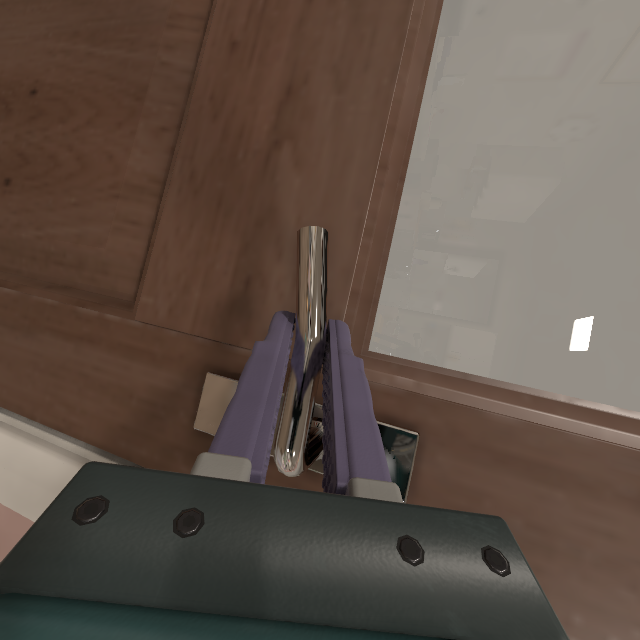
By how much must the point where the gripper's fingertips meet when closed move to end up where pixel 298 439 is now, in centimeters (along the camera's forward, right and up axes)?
(-2.8, -0.4, -4.9)

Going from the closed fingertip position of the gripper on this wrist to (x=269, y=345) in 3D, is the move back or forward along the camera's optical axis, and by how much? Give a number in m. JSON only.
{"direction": "back", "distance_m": 0.043}

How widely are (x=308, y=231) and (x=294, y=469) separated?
113mm

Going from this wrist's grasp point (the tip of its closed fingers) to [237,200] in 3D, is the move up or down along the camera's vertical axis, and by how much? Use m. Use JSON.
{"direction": "up", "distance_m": 0.097}

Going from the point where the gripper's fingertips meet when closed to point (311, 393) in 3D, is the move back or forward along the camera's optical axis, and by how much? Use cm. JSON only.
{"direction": "back", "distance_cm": 2.6}

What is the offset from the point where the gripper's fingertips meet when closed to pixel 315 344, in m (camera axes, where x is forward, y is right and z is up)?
(-0.026, 0.004, -0.006)

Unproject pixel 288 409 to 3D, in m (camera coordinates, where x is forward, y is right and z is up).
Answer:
(0.141, -0.014, -0.041)

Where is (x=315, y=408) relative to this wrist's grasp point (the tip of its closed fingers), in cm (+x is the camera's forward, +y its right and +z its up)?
(3.0, 0.3, -5.1)

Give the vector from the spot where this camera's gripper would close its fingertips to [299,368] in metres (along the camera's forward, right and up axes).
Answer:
(-0.027, -0.004, -0.017)

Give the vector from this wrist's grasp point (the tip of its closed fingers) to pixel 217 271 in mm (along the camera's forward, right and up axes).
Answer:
(67, -72, 42)

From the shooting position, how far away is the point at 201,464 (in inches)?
2.68

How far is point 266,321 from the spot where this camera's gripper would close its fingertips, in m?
0.061

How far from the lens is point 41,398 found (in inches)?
10.50

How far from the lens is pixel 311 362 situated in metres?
0.141

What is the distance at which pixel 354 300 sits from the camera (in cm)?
20.7

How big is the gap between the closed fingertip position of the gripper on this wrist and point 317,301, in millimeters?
26

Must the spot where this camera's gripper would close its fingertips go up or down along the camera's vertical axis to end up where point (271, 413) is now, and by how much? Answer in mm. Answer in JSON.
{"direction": "down", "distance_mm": 22}

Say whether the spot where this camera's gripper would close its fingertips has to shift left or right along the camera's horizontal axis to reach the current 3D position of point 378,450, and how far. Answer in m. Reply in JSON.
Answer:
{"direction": "right", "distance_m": 0.022}
